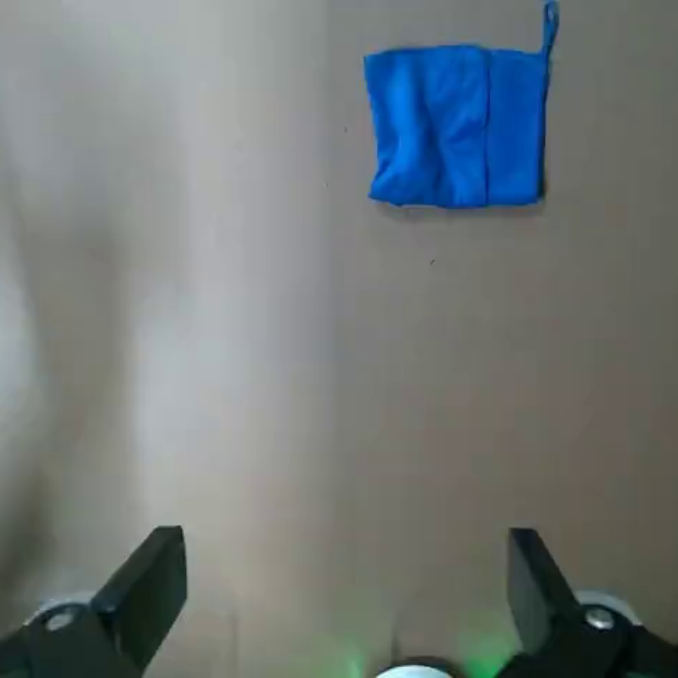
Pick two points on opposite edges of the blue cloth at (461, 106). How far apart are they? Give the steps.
Real size ≈ 16.7 cm
Edges: (372, 111), (544, 103)
Size in pixels = √((544 − 372)² + (111 − 103)²) = 172 px
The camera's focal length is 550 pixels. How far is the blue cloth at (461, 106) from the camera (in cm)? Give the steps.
Depth = focal length × real size ÷ size in pixels = 550 × 16.7 ÷ 172 = 53.4 cm
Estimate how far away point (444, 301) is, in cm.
58.1
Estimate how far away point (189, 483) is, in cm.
63.9
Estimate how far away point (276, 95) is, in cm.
53.5
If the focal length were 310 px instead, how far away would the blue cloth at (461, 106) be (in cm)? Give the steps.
Depth = focal length × real size ÷ size in pixels = 310 × 16.7 ÷ 172 = 30.1 cm
